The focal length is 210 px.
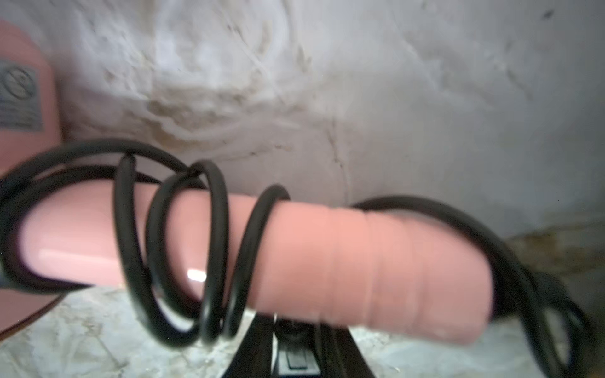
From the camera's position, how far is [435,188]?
0.265ft

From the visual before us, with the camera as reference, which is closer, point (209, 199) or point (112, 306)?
point (209, 199)

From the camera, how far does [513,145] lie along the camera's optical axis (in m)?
0.07

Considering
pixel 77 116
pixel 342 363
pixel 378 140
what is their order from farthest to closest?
pixel 77 116 → pixel 378 140 → pixel 342 363

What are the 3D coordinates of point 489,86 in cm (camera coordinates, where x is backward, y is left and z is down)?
(-7.2, -6.5, -3.2)

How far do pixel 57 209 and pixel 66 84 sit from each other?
0.08m

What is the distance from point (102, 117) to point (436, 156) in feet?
0.50

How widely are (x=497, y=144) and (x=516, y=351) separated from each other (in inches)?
3.09

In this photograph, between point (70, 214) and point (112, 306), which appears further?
point (112, 306)

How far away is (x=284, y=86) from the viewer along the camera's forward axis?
85 mm

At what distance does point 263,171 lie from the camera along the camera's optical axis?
9.3 centimetres

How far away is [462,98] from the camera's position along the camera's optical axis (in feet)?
0.24

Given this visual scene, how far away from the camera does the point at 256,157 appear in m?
0.09

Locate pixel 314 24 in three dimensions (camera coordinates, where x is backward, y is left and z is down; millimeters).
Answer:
(-79, -6, -57)

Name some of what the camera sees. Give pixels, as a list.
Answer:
- pink handle (326, 262)
- black cord (216, 244)

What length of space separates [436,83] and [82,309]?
0.22 m

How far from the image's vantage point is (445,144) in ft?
0.25

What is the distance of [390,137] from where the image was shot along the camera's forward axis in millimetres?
81
